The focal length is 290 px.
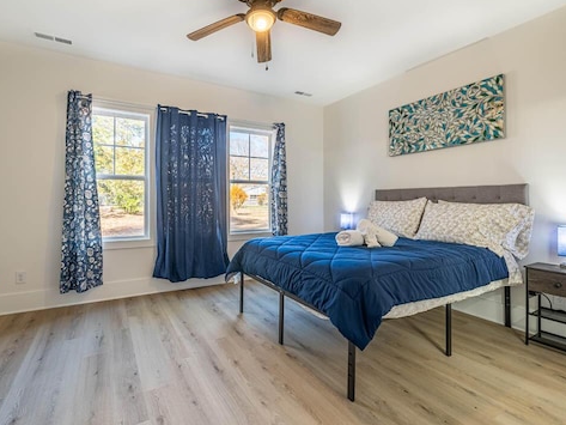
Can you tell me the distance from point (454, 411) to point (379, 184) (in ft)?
9.26

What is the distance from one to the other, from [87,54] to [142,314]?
2858mm

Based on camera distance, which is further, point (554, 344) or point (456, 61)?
point (456, 61)

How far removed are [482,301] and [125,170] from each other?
162 inches

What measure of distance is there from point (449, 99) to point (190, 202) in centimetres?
319

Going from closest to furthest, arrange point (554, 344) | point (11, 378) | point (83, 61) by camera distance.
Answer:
point (11, 378) → point (554, 344) → point (83, 61)

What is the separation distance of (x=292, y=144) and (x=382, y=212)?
5.92 feet

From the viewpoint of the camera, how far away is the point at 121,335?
7.98ft

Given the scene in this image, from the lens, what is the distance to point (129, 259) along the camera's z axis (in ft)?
11.1

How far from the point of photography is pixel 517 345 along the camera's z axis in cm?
260

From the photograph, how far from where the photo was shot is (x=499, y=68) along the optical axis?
296 cm

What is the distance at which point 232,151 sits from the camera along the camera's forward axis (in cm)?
420

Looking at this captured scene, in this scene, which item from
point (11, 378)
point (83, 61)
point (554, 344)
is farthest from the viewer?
point (83, 61)

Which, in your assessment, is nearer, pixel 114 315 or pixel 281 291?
pixel 281 291

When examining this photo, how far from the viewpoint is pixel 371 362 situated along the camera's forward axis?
2.23 metres

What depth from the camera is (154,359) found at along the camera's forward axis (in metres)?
2.10

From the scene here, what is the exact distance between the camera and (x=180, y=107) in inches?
144

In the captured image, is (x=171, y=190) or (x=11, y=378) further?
(x=171, y=190)

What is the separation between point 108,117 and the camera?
329 cm

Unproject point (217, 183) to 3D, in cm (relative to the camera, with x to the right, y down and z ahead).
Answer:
(-90, -39, 385)

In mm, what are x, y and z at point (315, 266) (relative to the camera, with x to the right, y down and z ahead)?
(206, 364, 2064)

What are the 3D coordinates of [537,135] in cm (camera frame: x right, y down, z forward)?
(221, -68, 279)

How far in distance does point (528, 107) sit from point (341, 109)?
235 cm
